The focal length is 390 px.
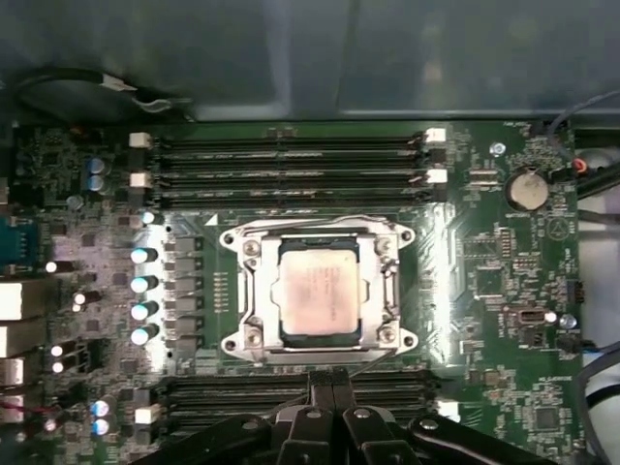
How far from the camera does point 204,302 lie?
0.202m

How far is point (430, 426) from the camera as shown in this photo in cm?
10.2

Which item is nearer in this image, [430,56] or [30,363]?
[430,56]

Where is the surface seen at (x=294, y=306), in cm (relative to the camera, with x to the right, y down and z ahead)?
(-0.7, 3.6, 19.6)

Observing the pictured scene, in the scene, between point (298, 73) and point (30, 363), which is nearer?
point (298, 73)

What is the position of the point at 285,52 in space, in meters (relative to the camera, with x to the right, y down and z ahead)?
(-0.008, -0.068, 0.141)

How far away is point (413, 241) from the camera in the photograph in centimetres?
20.6

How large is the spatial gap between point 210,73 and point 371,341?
0.147m

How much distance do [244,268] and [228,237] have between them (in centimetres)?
2.0

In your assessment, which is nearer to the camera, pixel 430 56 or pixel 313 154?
pixel 430 56

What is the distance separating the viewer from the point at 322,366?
20.2cm

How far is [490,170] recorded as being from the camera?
0.683ft

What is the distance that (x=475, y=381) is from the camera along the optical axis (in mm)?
204

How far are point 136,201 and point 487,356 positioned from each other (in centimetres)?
19.8

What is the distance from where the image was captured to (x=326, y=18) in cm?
12.0

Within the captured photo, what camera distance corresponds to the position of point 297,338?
199mm

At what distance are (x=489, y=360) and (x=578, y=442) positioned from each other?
6.5 cm

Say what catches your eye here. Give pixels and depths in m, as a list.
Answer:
- green circuit board [484, 281]: 0.206 m
- flat silver-tan square cpu [320, 299]: 0.196 m
- thin silver metal cpu cover [254, 292]: 0.198 m
